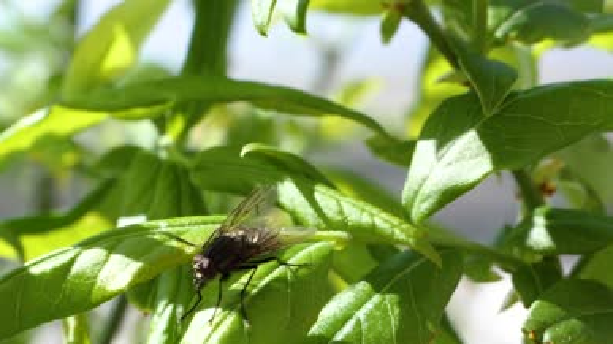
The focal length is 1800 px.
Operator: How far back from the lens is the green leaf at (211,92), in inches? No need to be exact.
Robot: Roughly 6 inches from the viewpoint.
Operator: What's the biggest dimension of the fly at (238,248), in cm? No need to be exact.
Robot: 1 centimetre end to end.
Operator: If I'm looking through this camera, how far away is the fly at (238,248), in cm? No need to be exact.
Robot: Roughly 13 centimetres.
